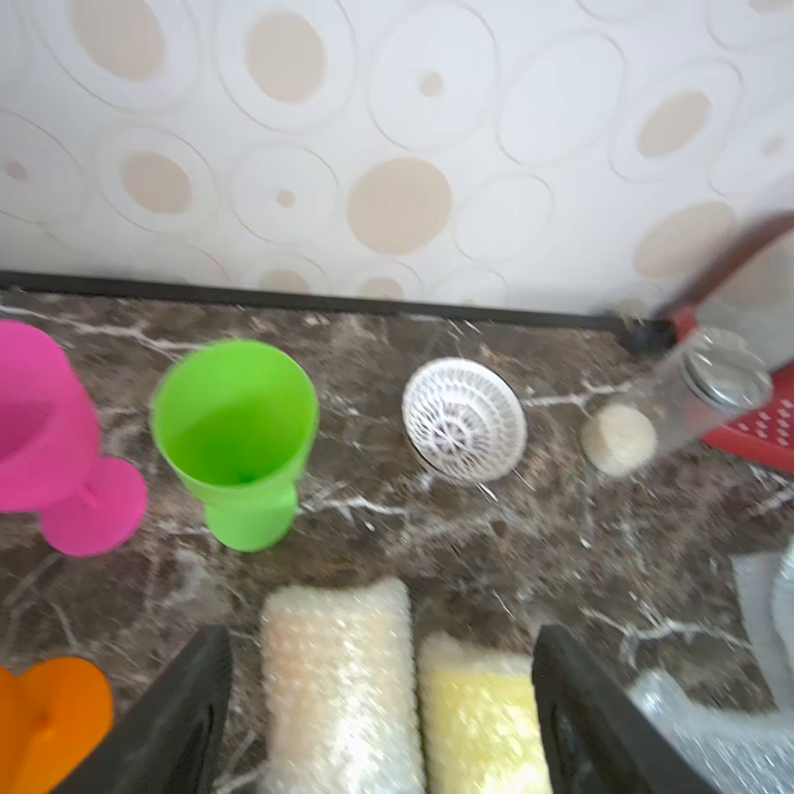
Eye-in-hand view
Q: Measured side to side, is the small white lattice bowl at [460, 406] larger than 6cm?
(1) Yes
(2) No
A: (1)
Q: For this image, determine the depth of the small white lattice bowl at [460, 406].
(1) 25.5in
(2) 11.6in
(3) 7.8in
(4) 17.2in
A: (4)
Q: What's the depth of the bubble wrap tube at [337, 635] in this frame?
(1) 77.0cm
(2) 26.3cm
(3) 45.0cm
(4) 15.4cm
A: (2)
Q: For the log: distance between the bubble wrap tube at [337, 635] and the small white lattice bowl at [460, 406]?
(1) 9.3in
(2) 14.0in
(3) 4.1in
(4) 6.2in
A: (1)
